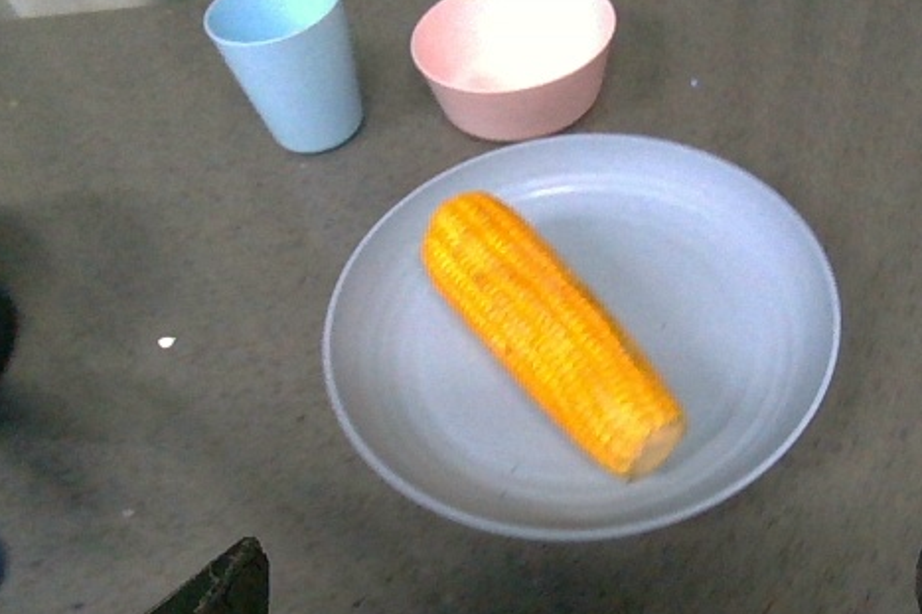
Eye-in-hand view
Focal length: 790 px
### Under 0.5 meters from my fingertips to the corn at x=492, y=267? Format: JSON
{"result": true}

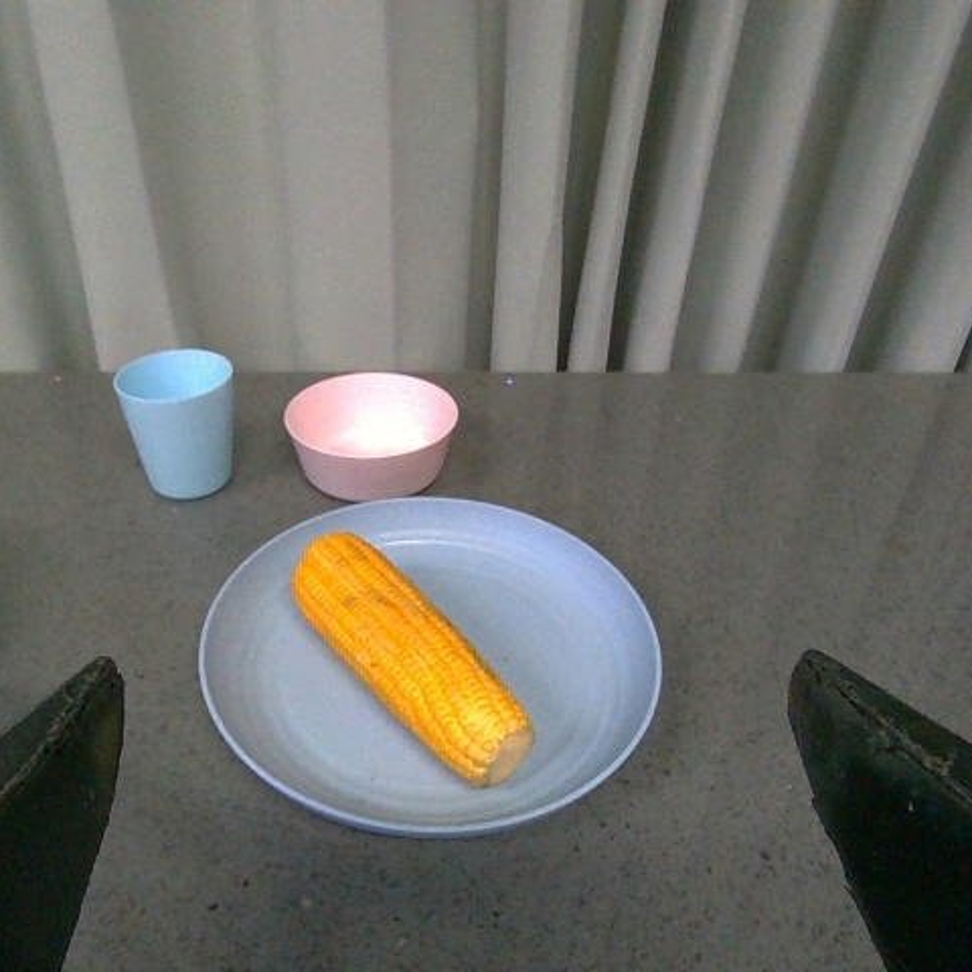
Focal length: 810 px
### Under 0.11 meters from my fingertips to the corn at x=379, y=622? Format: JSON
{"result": false}

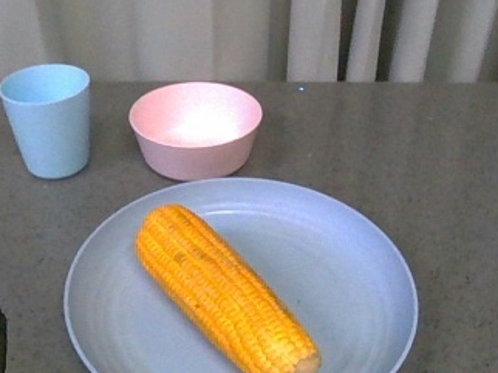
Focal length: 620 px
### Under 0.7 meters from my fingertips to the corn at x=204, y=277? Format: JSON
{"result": true}

